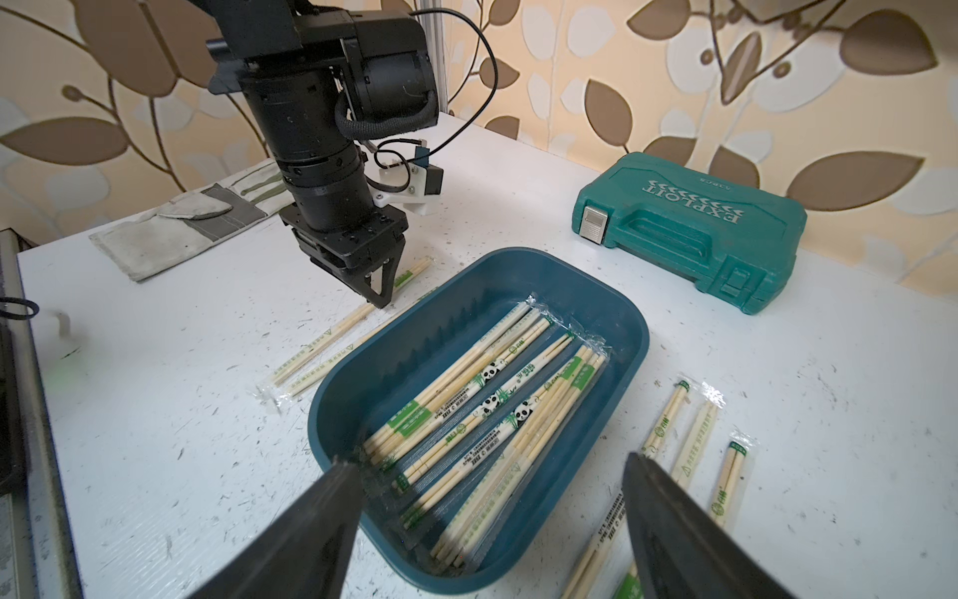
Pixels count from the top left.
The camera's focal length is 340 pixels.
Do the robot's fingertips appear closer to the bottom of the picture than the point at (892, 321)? Yes.
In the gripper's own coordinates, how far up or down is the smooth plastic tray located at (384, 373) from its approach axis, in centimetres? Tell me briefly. The gripper should go 9.2 cm down.
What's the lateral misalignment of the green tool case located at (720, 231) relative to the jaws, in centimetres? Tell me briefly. Looks like 27.1 cm to the right.
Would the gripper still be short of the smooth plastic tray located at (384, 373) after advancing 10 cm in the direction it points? Yes.
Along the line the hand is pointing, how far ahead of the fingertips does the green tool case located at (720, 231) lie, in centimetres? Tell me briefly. The green tool case located at (720, 231): 32.1 cm.
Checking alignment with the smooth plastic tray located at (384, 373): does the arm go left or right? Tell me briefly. Left for the smooth plastic tray located at (384, 373).
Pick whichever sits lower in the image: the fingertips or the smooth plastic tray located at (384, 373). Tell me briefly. The fingertips are lower in the image.
